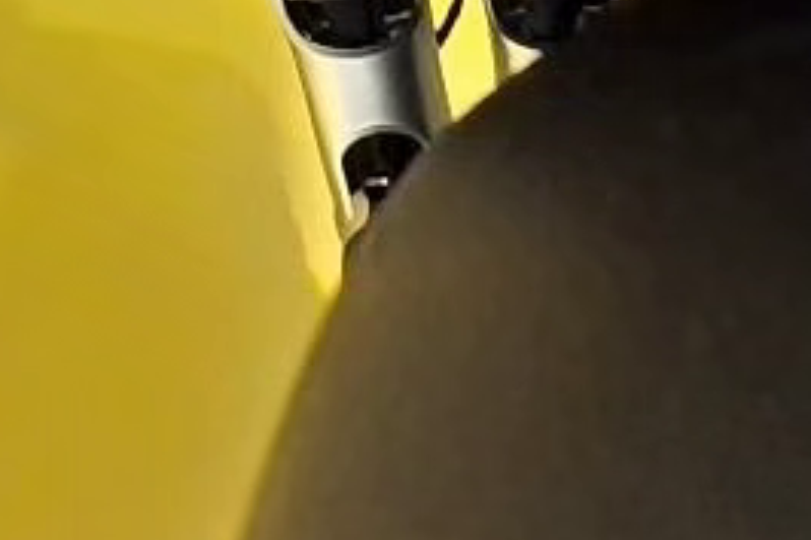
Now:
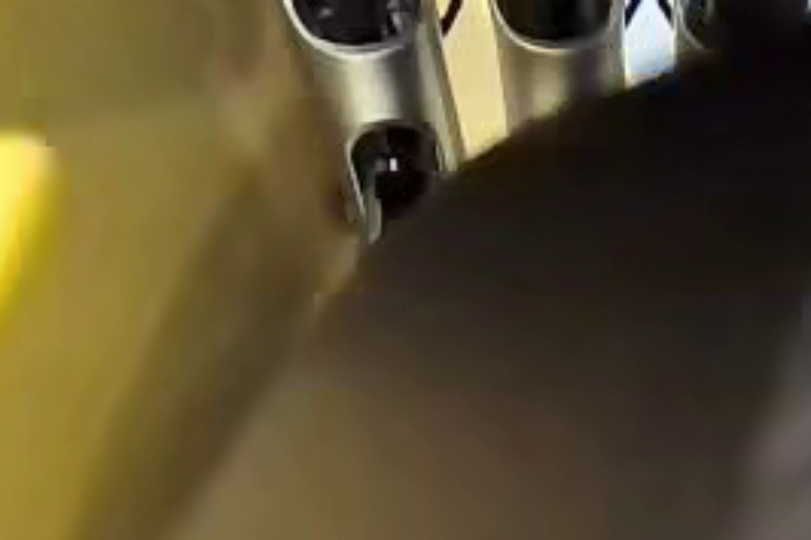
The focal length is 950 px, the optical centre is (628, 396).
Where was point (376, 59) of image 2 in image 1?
on the gripper
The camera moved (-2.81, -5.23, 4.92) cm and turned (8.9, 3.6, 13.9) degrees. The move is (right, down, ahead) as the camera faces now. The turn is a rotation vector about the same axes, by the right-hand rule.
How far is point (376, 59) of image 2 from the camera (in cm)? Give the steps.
In image 1: it moves with the camera, so can't triangulate
Depth by eye ≈ 10.8 cm
